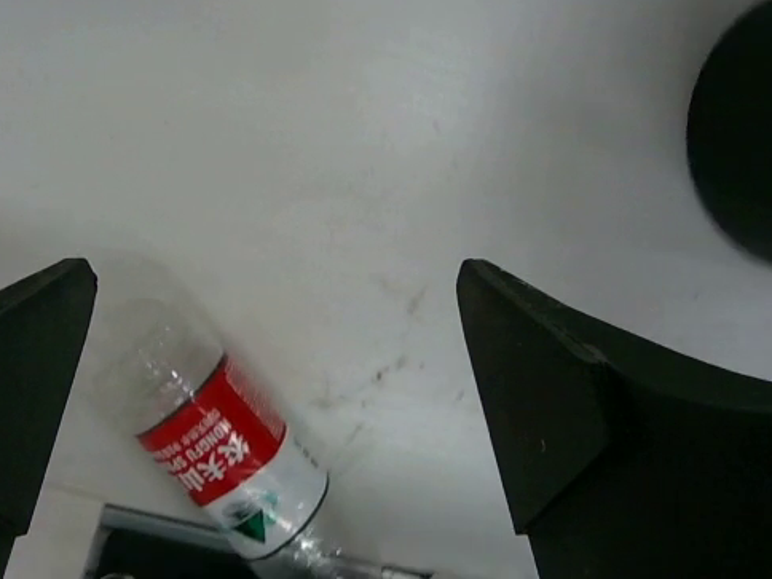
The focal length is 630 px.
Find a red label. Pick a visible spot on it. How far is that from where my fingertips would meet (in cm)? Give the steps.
Where the fingertips would meet: at (284, 273), depth ≈ 14.9 cm
Red label: at (225, 434), depth ≈ 30.4 cm
Ahead = object depth - fingertip depth = 30.4 - 14.9 = 15.5 cm
Right of the fingertips ≈ -3.5 cm
Down from the fingertips ≈ 9.6 cm
Total distance = √(ahead² + right² + down²) = √(15.5² + (-3.5)² + 9.6²) = 18.6 cm
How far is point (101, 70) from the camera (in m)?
0.346
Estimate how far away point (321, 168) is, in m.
0.363
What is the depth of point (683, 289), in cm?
39.3
